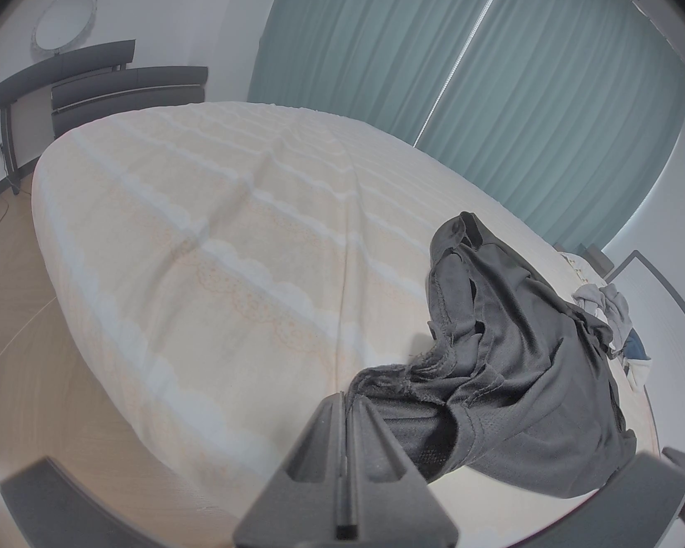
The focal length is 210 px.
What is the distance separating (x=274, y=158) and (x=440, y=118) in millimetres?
1513

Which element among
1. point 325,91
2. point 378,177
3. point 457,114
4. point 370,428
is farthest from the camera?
point 325,91

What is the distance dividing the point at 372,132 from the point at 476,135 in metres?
0.86

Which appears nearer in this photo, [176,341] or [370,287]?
[176,341]

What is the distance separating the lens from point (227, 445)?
64 mm

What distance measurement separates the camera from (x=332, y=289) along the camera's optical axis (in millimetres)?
137

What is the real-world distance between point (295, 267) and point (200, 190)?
114mm

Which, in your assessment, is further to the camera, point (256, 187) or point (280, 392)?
point (256, 187)

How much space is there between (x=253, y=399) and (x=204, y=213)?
0.436ft

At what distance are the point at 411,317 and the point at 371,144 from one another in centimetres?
59.3

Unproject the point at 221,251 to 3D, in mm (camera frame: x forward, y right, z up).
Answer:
(125, -76, 15)

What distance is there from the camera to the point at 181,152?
196 millimetres

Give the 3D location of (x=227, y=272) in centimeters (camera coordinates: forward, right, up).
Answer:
(11.7, -6.7, 0.2)

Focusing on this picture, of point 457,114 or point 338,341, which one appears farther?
point 457,114

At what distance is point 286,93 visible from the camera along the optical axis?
1.51m

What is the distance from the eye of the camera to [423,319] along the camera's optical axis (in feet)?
0.48

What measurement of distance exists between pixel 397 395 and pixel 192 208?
0.607 ft

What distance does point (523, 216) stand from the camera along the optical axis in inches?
49.37

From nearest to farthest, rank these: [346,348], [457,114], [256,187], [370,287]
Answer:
[346,348], [370,287], [256,187], [457,114]

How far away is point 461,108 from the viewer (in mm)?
1101

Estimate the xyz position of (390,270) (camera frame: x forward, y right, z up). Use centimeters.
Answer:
(17.2, 3.9, 0.3)

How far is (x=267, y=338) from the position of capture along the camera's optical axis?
10.0 cm

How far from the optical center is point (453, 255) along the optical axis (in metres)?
0.21
